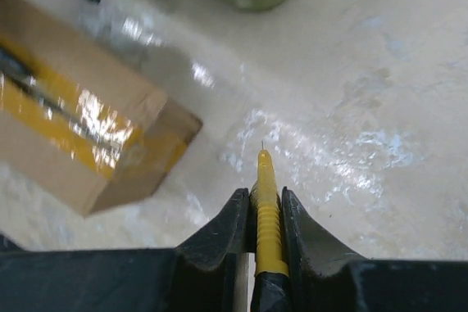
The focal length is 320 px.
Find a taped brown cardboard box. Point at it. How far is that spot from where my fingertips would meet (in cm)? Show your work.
Where the fingertips would meet: pixel (265, 196), depth ≈ 14.9 cm
Taped brown cardboard box: pixel (101, 147), depth ≈ 24.1 cm
Forward = object depth − fingertip depth = 24.1 − 14.9 = 9.2 cm
Right of the fingertips ≈ -12.5 cm
Down from the fingertips ≈ -2.5 cm
Straight-line distance = √(forward² + right² + down²) = √(9.2² + (-12.5)² + (-2.5)²) = 15.7 cm
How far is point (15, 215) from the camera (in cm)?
38.2
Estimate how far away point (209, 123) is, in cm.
38.1
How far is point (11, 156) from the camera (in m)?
0.242
